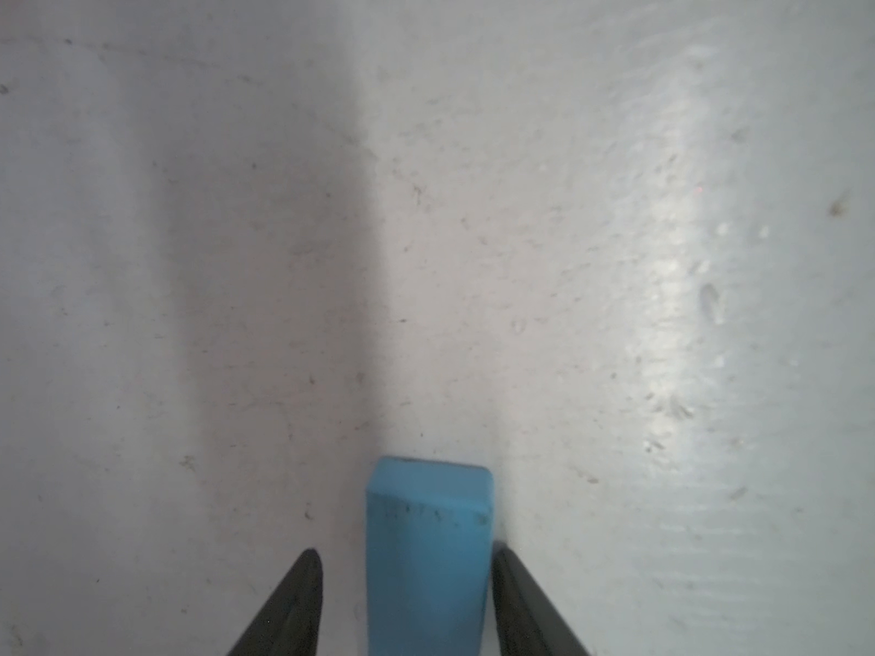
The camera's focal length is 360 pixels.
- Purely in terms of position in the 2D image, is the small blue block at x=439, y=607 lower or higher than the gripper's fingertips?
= lower
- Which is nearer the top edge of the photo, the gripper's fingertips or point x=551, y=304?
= point x=551, y=304
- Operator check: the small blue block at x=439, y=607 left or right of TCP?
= right
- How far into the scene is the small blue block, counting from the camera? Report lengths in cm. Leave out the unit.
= 7.7
